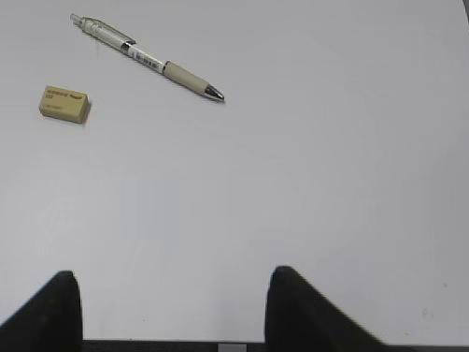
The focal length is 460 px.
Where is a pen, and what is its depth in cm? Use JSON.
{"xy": [92, 27], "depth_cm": 37.8}
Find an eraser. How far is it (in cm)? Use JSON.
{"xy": [60, 103], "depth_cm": 34.9}
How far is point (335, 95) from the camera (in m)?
0.374
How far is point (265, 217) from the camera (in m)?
0.334
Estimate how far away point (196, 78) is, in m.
0.364
